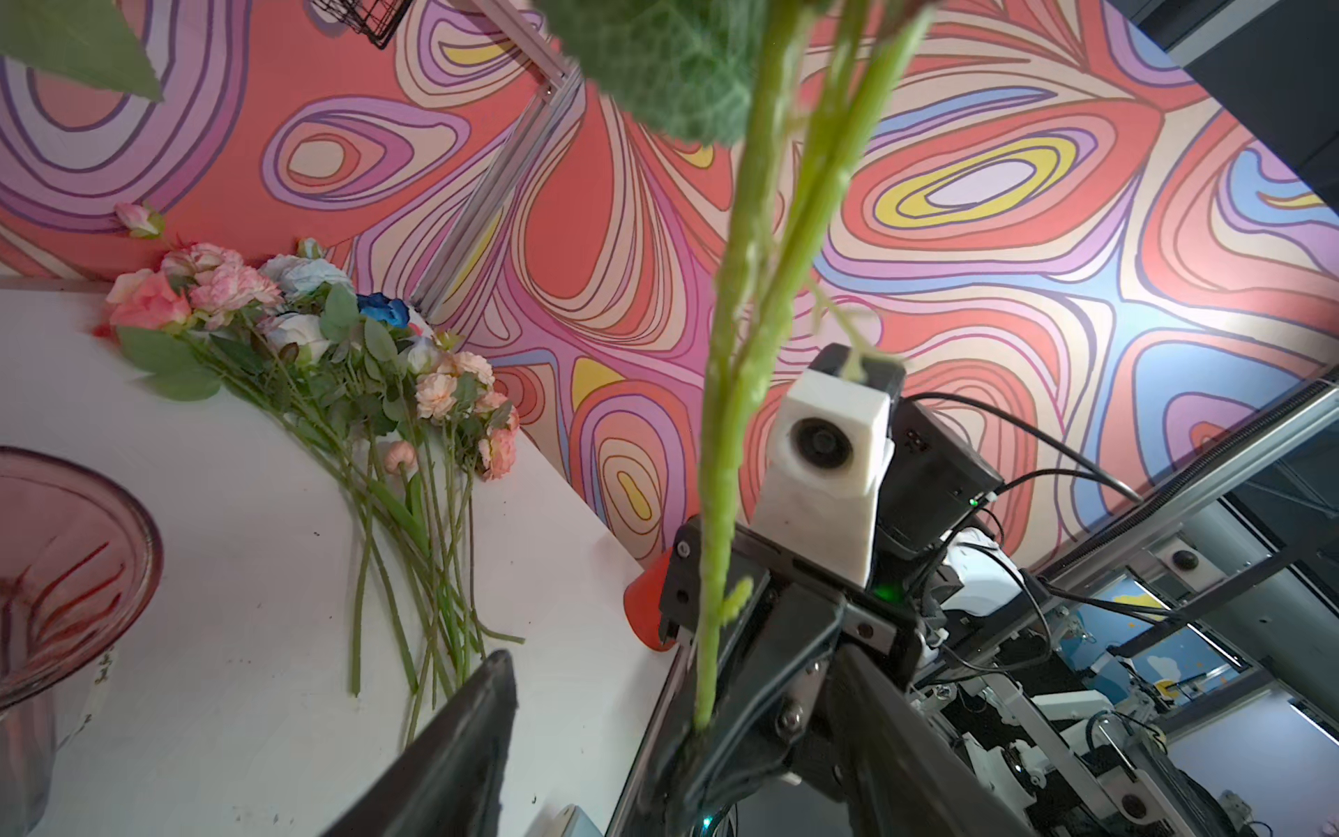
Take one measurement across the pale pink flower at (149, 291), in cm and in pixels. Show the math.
Physical size ≈ 5.1 cm
Edge pixels: (149, 271), (149, 328)
Size in pixels = 328 - 271 = 57 px
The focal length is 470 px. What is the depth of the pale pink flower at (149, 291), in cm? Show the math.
Distance from the camera = focal length * physical size / size in pixels = 470 * 5.1 / 57 = 42.1 cm
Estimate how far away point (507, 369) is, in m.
0.87
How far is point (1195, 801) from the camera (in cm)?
48.4
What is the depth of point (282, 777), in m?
0.33
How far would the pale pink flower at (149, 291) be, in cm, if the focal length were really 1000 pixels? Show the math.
Distance from the camera = focal length * physical size / size in pixels = 1000 * 5.1 / 57 = 89.5 cm
